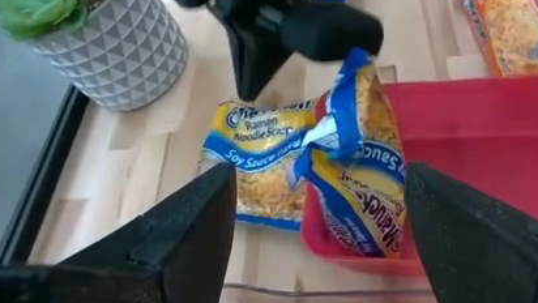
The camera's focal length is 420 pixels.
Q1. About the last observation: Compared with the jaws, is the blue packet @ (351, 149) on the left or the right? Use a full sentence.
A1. The lateral correction needed for the blue packet @ (351, 149) is to the right.

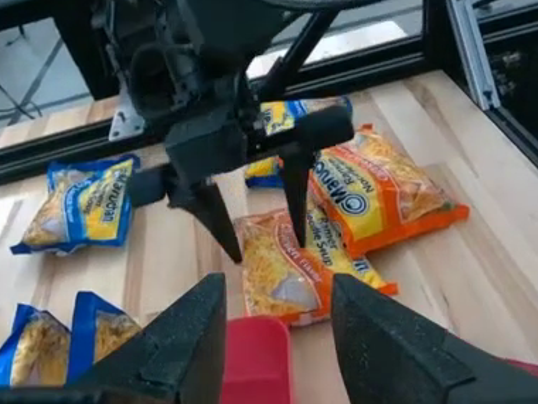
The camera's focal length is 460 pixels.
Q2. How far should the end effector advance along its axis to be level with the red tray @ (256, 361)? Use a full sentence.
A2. Looking down the gripper's axis, the fingertips are behind the red tray @ (256, 361) by 17.4 cm.

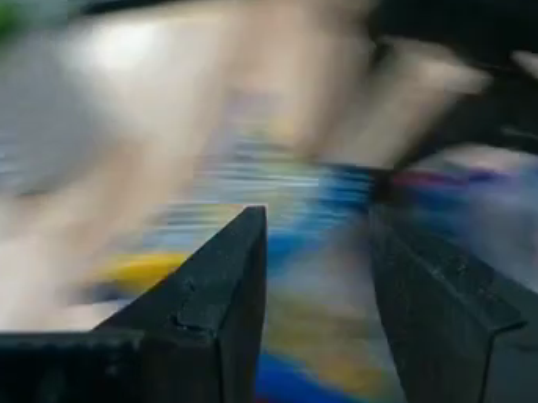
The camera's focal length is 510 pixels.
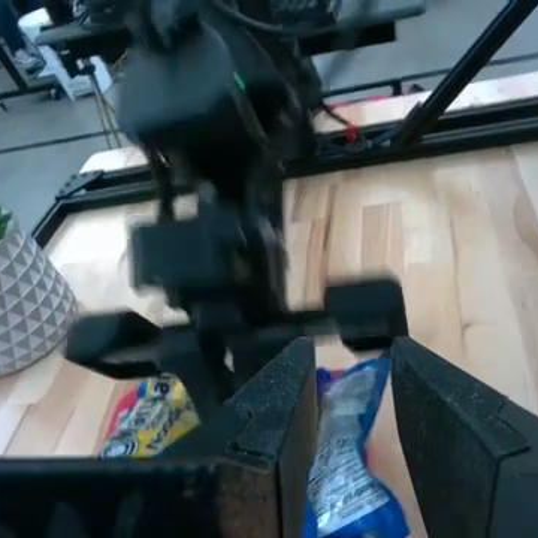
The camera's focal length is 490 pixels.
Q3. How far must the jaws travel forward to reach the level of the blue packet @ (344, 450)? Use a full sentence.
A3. The remaining forward travel before the fingers are even with the blue packet @ (344, 450) is 11.3 cm.

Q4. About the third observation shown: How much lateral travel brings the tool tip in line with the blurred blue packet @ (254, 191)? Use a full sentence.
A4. In the left-right direction, the blurred blue packet @ (254, 191) is displaced from the claw by 2.5 cm left.

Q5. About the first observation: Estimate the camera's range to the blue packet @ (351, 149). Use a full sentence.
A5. Relative to the camera, the blue packet @ (351, 149) sits at a depth of 22.5 cm.

